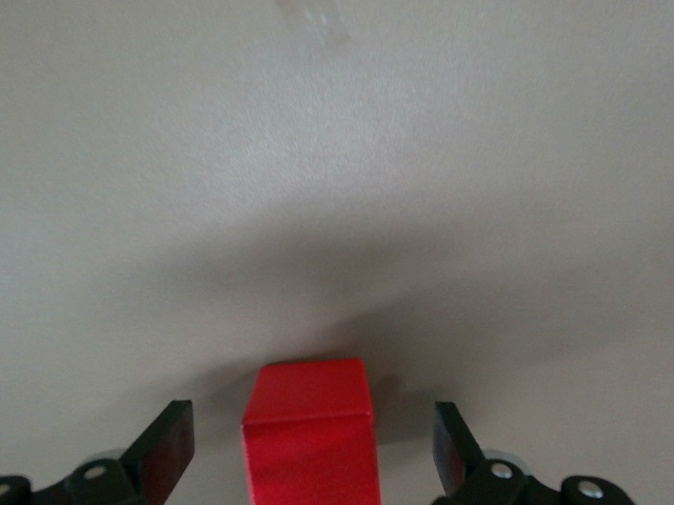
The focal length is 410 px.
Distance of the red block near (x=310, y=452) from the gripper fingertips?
1.9 cm.
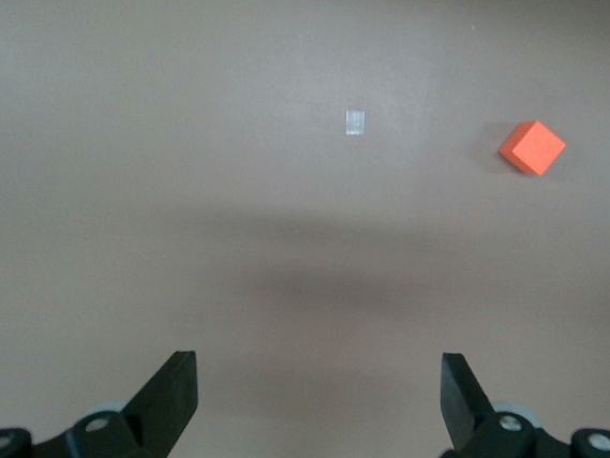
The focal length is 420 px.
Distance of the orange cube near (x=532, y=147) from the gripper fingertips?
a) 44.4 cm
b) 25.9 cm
a
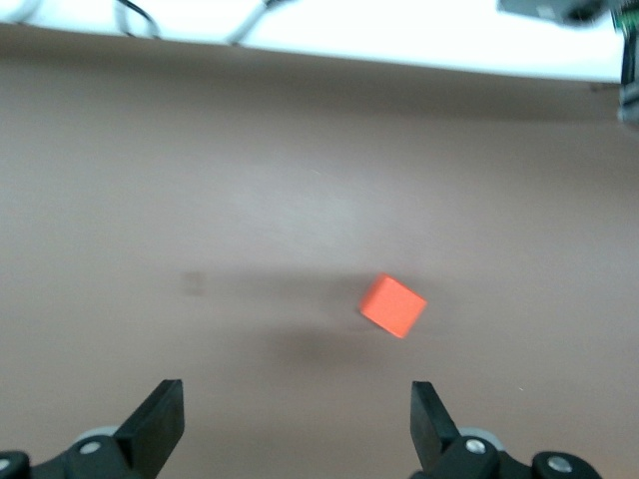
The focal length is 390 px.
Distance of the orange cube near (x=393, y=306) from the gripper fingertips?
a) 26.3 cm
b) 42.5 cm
a
